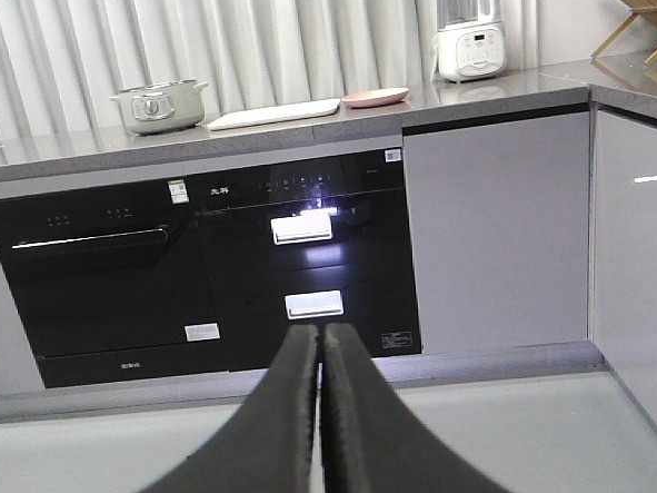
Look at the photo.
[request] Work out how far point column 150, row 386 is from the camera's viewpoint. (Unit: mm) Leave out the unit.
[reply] 1747
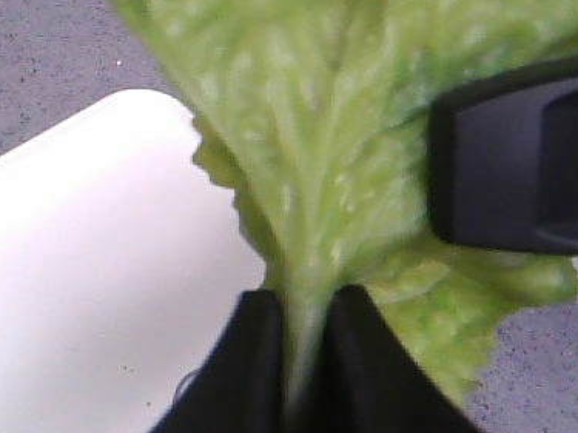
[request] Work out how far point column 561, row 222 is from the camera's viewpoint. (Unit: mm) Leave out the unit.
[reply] 114
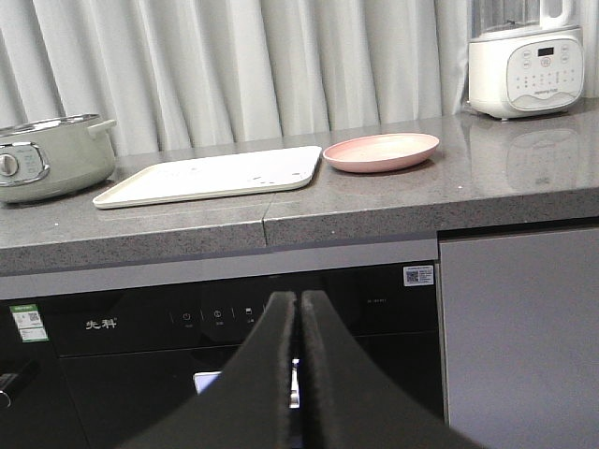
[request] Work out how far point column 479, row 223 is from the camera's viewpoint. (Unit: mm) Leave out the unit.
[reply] 592
